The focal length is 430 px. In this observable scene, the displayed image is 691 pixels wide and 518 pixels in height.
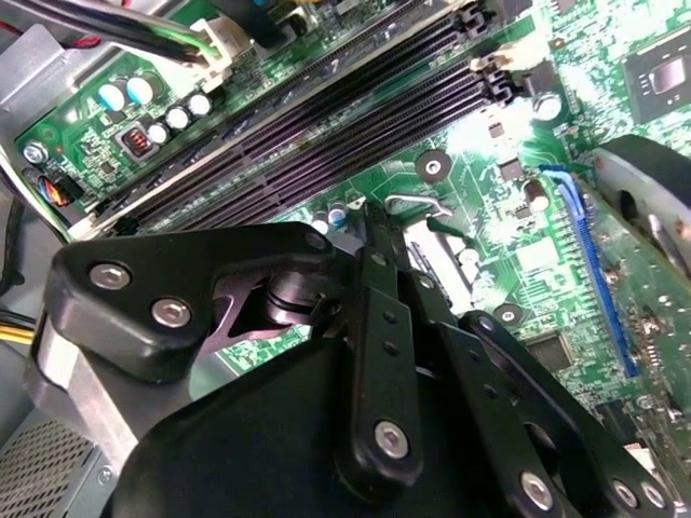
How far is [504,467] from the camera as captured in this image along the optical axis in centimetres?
6.7

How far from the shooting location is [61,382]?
3.02 inches

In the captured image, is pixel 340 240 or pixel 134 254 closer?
pixel 134 254

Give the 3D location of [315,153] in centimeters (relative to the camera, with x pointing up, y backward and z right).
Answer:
(3.4, -14.0, -0.9)

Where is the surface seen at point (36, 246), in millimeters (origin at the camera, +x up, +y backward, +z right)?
(4, -187, -137)

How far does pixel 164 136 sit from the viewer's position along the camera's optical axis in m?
0.133

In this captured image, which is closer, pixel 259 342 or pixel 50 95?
pixel 50 95

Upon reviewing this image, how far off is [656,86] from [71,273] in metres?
0.159

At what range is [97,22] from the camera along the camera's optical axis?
8.5cm

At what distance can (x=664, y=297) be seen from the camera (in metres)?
0.100

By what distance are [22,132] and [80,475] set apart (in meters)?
0.121

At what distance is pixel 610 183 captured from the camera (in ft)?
0.381

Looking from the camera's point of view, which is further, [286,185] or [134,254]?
[286,185]

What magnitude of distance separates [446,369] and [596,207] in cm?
7.0

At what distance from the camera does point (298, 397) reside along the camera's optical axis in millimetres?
72

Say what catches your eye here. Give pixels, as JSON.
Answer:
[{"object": "thin wire lever", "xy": [418, 199]}]

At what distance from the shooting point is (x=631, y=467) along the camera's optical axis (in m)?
0.085

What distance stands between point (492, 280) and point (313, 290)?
88 mm
